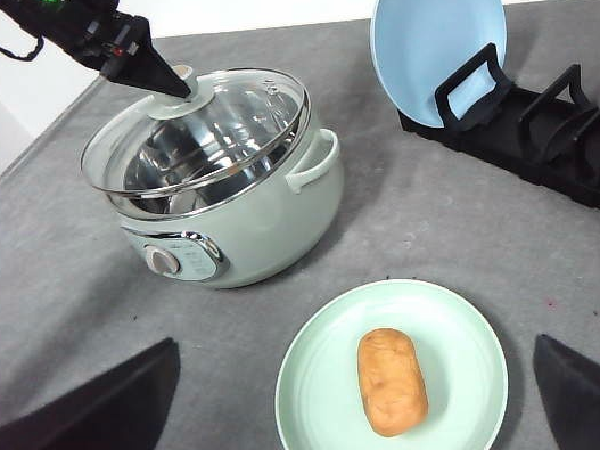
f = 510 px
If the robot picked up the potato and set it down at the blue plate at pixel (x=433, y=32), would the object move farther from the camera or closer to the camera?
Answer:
farther
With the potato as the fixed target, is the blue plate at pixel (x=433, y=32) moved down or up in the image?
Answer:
down
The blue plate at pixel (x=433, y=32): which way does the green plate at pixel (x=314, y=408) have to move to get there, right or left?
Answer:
right
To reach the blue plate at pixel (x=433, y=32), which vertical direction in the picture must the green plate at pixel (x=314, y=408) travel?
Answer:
up
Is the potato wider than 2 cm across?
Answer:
yes
